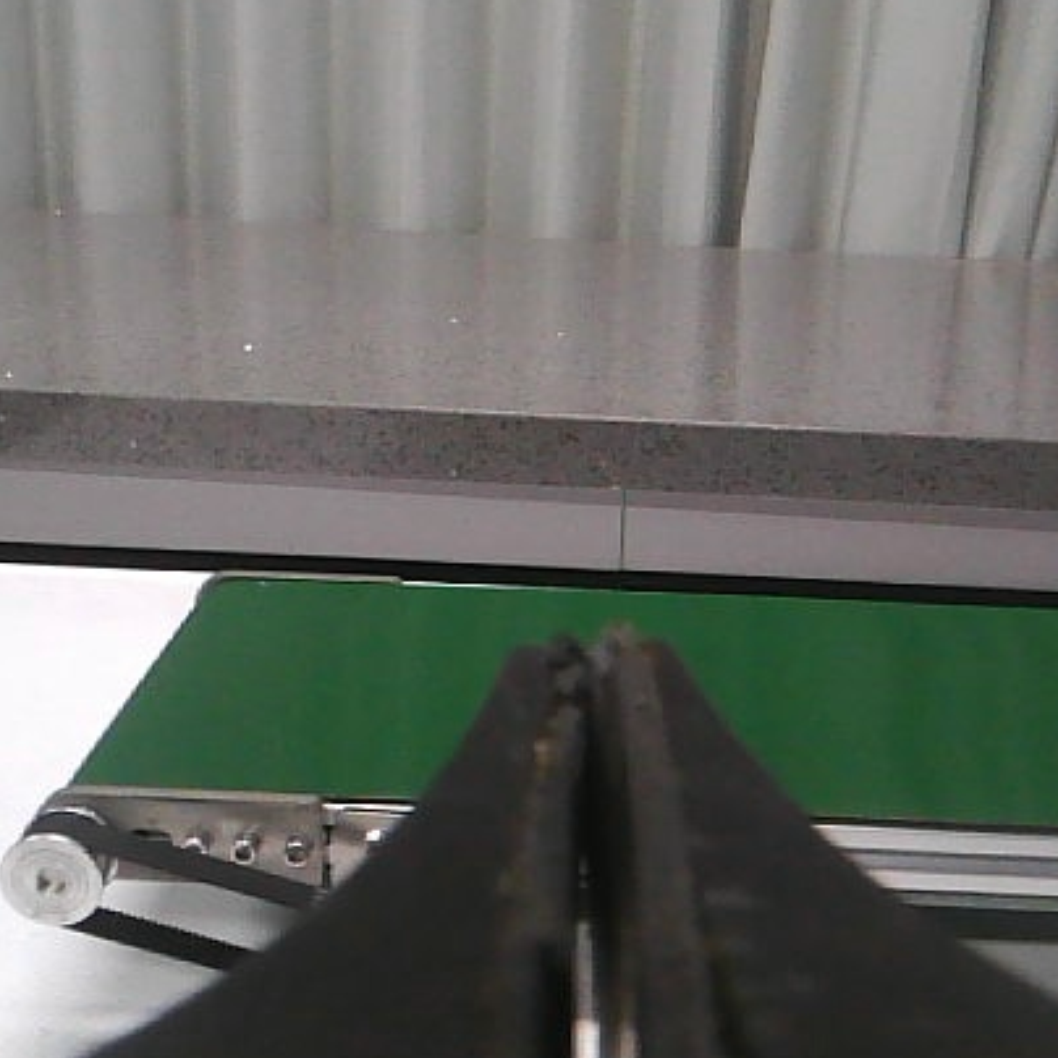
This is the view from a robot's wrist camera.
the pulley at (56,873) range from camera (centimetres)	34.5
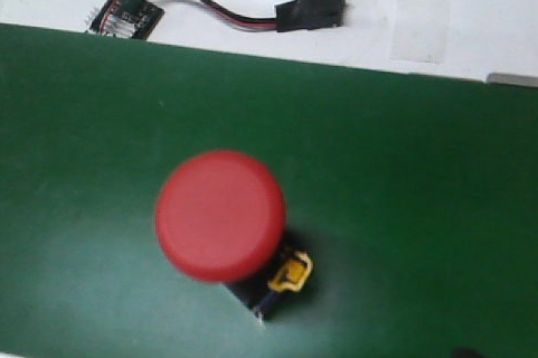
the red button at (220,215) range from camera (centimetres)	15.7
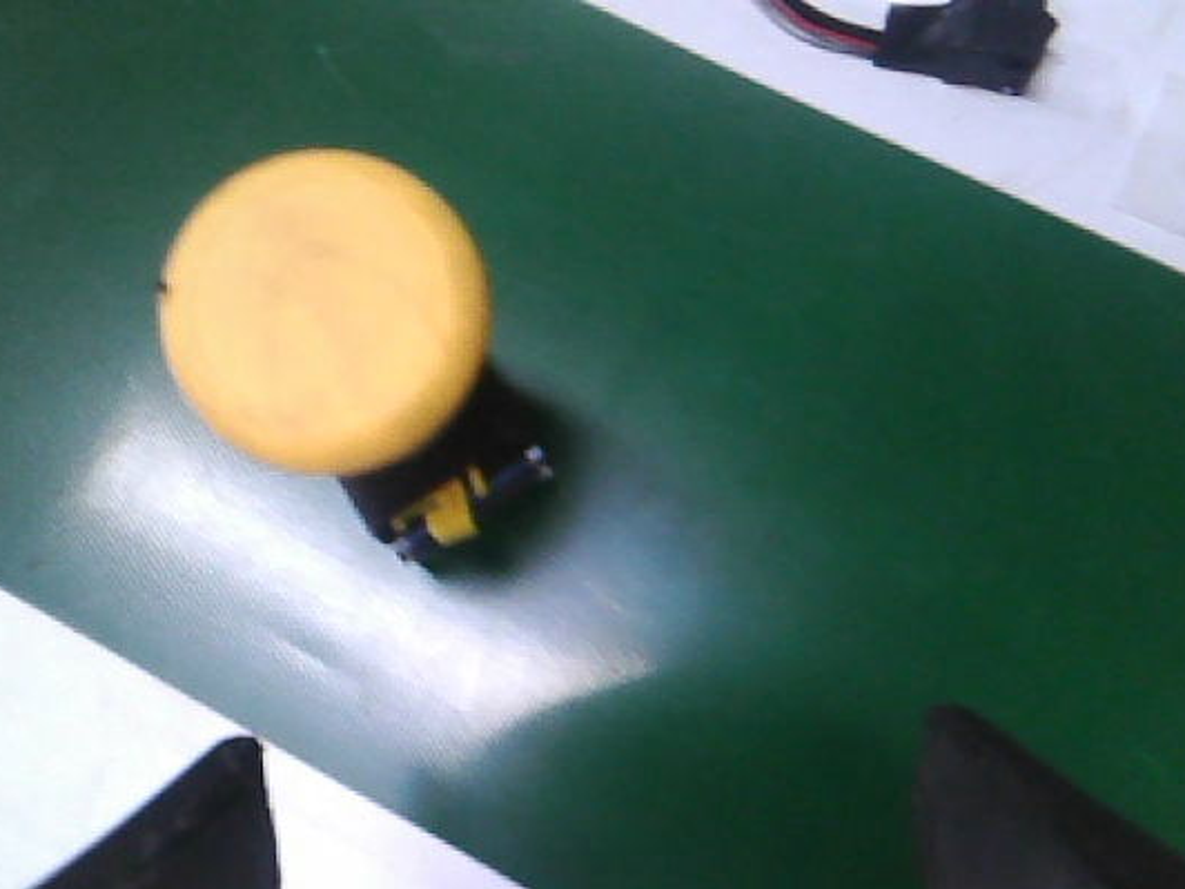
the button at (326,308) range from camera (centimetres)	11.3
